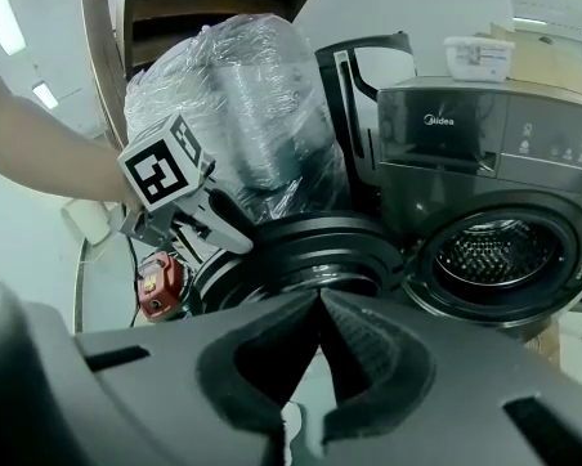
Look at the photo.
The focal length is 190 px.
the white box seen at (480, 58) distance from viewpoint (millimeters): 183
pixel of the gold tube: not in the image
